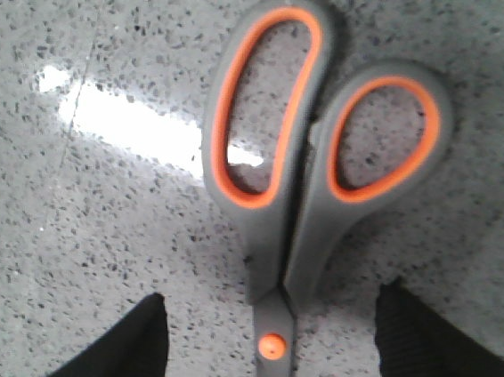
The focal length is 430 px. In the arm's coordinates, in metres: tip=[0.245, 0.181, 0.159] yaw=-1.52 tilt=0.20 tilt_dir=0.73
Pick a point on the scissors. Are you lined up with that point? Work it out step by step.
Scissors: at (294, 191)
Going straight down, the gripper lands at: (290, 269)
Offset right in the picture ≈ 0.002 m
Offset up in the picture ≈ 0.028 m
Picture right, in the arm's axes = (cos(yaw), sin(yaw)) = (cos(-1.52), sin(-1.52)) = (0.051, -0.999)
Picture up, in the arm's axes = (-sin(yaw), cos(yaw)) = (0.999, 0.051)
Move = offset right × picture right + offset up × picture up = 0.002 × (0.051, -0.999) + 0.028 × (0.999, 0.051) = (0.028, -0.001) m
Goal = tip + move = (0.245, 0.181) + (0.028, -0.001) = (0.273, 0.180) m
Length of the move = √(0.028² + (-0.001)²) = 0.028 m
Lined up (within 0.02 m)? 0.028 ≥ 0.02, so no
